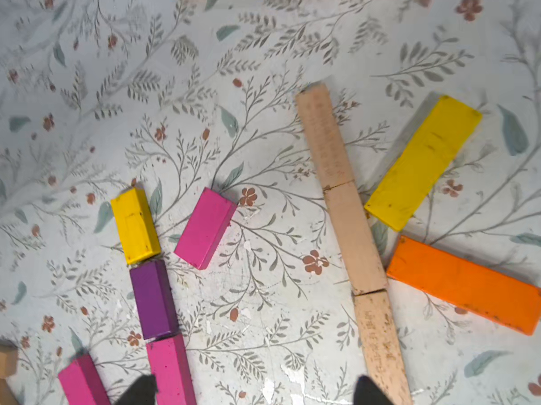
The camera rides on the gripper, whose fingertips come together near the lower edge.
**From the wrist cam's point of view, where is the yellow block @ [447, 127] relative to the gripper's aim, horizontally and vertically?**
12.9 cm to the right, 5.0 cm up

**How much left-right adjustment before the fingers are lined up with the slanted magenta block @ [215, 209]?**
3.7 cm to the left

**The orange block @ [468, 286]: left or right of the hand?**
Right

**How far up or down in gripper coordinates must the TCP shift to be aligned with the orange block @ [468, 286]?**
3.6 cm down

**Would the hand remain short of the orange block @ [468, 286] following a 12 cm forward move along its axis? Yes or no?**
No

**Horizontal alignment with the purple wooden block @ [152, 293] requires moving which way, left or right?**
Left

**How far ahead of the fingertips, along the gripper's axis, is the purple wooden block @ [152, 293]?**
Around 14.8 cm

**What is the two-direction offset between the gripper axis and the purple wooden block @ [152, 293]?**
9.4 cm to the left, 8.3 cm down

